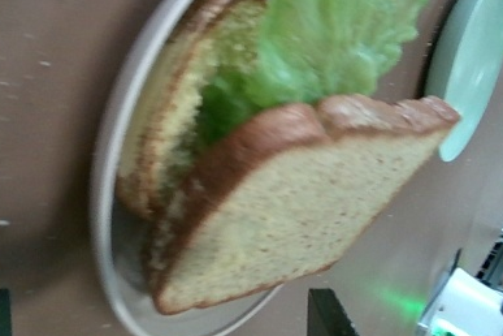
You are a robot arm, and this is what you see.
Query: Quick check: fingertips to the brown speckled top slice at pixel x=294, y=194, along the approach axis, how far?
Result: about 0.022m
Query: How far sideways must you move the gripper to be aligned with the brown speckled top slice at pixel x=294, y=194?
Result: right by 0.047m
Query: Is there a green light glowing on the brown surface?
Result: Yes, there is.
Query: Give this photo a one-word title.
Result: Sandwich
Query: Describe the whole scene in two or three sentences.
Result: A sandwich with slices of bread and leafy green lettuce sits on a pale round plate on a brown surface. Part of a mint-green dish shows at the upper right, and a white device is at the lower right near a green glow. Dark gripper tips poke in at the bottom edge, and the picture is a little blurry.
